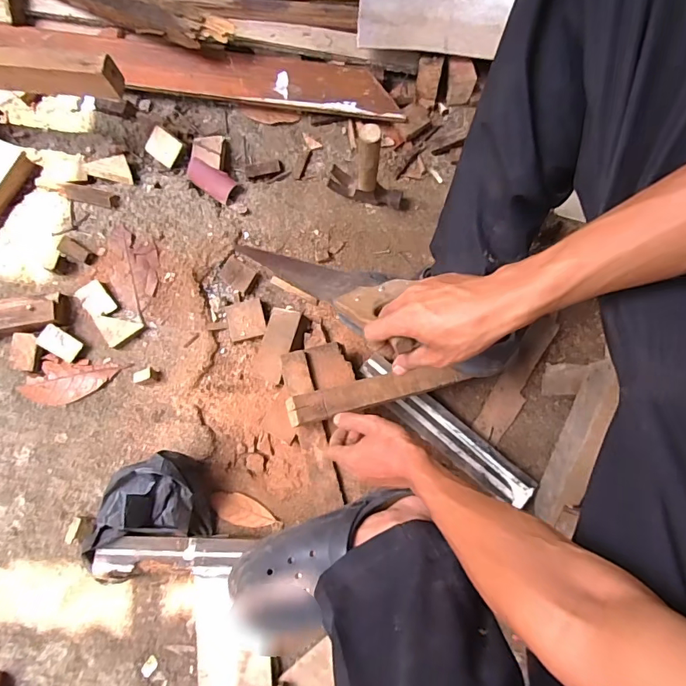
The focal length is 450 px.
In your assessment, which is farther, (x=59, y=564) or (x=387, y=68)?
(x=387, y=68)

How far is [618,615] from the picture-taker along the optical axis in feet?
0.810

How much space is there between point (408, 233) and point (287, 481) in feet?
1.485

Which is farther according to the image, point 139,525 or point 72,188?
point 72,188

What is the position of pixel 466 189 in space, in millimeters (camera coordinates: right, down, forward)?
(147, -182, 539)

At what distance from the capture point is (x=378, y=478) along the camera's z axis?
1.730 feet

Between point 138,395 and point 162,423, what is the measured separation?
2.38 inches

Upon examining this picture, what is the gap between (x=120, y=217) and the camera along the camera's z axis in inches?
30.66

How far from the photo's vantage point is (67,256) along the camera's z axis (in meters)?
0.754

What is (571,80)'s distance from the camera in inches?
15.63

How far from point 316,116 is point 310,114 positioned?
0.012m

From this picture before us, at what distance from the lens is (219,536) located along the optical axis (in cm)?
66.0

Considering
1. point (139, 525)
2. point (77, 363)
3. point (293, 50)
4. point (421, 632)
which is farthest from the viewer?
point (293, 50)

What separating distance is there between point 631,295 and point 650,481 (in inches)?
5.47

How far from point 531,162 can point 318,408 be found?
14.19 inches

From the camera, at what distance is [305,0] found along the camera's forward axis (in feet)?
2.587

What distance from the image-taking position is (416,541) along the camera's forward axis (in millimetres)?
483

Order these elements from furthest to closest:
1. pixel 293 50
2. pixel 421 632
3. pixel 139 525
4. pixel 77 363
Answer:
1. pixel 293 50
2. pixel 77 363
3. pixel 139 525
4. pixel 421 632

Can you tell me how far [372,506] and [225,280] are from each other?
0.438m

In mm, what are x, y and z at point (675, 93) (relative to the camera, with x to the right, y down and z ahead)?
(255, -191, 347)

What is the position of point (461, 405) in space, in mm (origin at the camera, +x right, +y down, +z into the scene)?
(189, 100, 724)

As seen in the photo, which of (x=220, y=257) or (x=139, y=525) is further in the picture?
(x=220, y=257)

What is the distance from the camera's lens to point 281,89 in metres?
0.778
